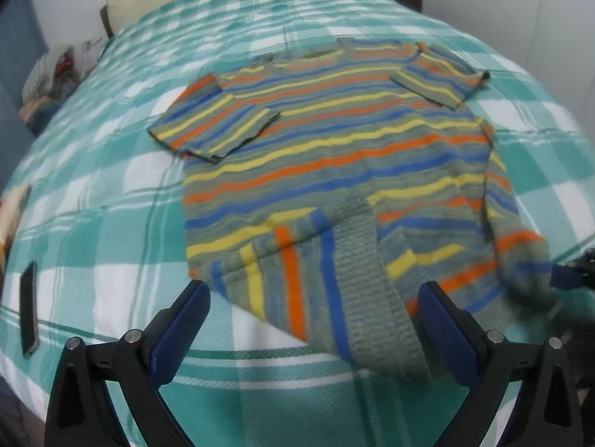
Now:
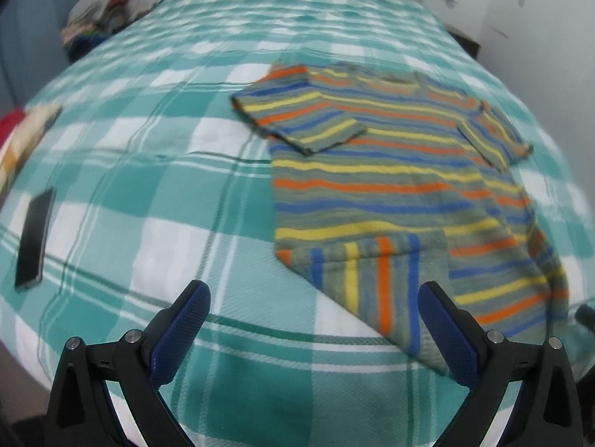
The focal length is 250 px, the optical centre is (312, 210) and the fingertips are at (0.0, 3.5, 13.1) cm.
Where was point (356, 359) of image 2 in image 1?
[288, 373]
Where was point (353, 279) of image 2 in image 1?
[257, 285]
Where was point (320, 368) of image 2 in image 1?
[249, 386]
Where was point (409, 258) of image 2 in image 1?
[321, 240]
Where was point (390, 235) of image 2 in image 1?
[292, 220]
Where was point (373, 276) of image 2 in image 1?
[280, 275]
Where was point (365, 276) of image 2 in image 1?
[271, 277]
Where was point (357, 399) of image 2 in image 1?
[298, 419]
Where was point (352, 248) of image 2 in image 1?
[246, 251]
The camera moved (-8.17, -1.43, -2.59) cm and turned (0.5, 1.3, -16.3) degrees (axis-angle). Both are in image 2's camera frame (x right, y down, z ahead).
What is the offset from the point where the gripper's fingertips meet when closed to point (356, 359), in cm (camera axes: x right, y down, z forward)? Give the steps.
In image 1: (288, 373)
Lens distortion: too large to triangulate
Depth ~ 15.6 cm
Right of the camera ~ 3.1 cm
Down from the camera ~ 10.8 cm
From the fingertips = (right, down, depth) - fingertips = (3.1, 10.8, 15.6) - (0.0, 3.5, 13.1) = (3.1, 7.3, 2.5) cm
Between the fingers? no
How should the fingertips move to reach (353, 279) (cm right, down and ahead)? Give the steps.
In image 1: (257, 285)
Lens distortion: small
With the camera's turn undone = (257, 285) rotated by (-0.5, -1.3, 16.3) degrees = (232, 268)
Shift in x = 232 - 353 = -121 px
Pixels from centre = 232 - 312 = -80 px
Depth = (focal length * move right - pixels from centre * move ahead) / shift = (250 * (-8.17) - (-80) * (-2.59)) / (-121) = (-2042.5 - 207.2) / (-121) = -2249.7 / (-121) = 18.6 cm
Right of the camera ~ 3.1 cm
Down from the camera ~ 5.3 cm
From the fingertips = (right, down, depth) - fingertips = (3.1, 5.3, 18.6) - (0.0, 3.5, 13.1) = (3.1, 1.8, 5.5) cm
Between the fingers? no
